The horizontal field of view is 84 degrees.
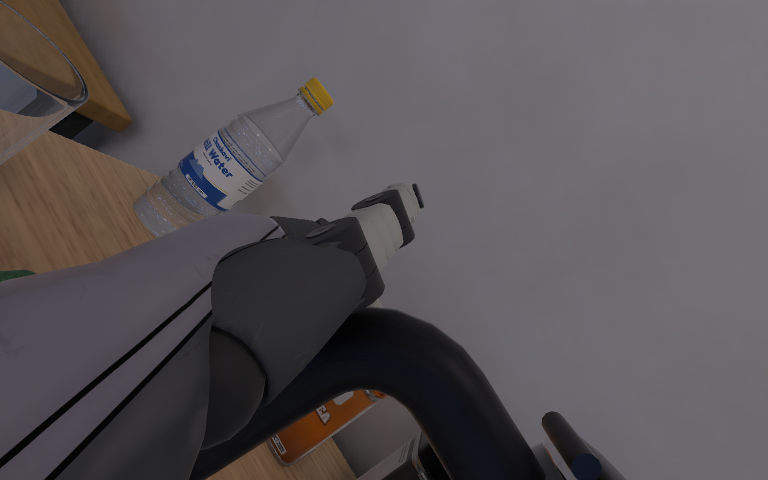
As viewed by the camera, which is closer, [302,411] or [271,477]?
[302,411]

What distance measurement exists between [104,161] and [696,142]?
0.600 meters

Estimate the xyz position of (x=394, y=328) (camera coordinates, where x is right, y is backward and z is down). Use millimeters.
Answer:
(3, -117, 24)

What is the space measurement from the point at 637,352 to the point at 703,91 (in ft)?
0.918

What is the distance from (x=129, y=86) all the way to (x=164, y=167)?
137 mm

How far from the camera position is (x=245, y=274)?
3.24 inches

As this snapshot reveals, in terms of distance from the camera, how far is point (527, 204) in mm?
464

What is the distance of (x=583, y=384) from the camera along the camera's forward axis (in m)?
0.428

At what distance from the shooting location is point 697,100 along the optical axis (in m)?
0.447

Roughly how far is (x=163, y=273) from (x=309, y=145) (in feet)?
1.552

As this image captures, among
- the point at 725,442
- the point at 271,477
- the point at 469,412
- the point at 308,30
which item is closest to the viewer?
the point at 469,412

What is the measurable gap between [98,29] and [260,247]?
72.0cm

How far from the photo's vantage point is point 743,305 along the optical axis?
0.411 metres

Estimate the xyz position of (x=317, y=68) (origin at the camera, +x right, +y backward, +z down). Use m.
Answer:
(-0.084, -0.539, -0.216)

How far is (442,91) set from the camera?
50.2cm

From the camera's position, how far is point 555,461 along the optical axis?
0.391ft

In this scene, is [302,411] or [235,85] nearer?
[302,411]

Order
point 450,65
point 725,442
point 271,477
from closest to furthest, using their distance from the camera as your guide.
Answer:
point 271,477
point 725,442
point 450,65

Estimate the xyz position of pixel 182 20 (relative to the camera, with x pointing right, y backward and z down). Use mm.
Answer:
(-278, -591, -303)

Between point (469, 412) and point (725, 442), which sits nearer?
point (469, 412)

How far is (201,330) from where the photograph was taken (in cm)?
6.9

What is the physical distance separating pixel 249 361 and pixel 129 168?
0.470 metres

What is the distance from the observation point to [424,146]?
1.629 ft
